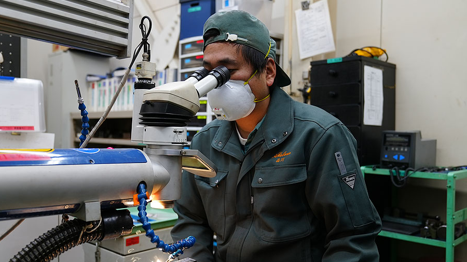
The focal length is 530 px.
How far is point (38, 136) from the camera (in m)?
1.932
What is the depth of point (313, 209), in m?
1.195
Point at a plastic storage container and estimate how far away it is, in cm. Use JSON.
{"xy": [195, 13], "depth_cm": 236.0}
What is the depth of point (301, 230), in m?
1.194
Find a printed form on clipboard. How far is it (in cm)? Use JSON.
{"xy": [0, 103], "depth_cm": 184.4}
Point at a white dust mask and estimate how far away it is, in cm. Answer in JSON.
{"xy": [233, 100], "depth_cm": 121.4}
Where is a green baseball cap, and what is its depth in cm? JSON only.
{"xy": [245, 35], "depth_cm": 121.5}
